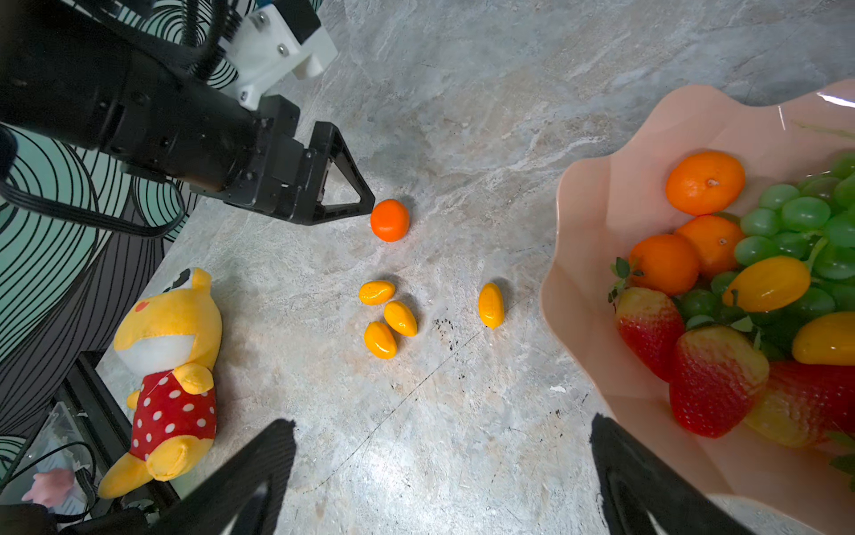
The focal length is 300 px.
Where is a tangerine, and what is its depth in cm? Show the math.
Location: (705, 184)
Opposite edges: (697, 154), (713, 212)
Size in the image = sqrt((713 - 697)^2 + (212 - 154)^2) = 60 px
Physical size ≈ 4.0 cm
Depth = focal length * physical size / size in the image = 300 * 4.0 / 60 = 20.0 cm
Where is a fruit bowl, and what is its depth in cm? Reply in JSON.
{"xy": [785, 140], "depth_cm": 20.4}
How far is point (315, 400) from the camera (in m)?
0.310
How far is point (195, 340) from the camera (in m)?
0.321
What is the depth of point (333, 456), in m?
0.285
